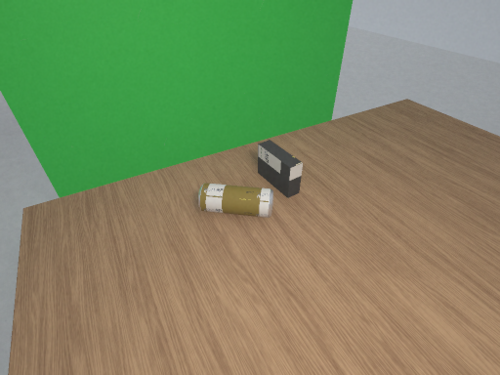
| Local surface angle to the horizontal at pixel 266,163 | 90° |
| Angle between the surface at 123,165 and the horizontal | 90° |
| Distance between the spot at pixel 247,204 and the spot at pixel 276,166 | 11.1cm |
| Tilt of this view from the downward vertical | 51° |
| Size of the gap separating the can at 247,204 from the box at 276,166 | 3.8cm |
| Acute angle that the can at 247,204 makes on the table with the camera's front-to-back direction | 81° |
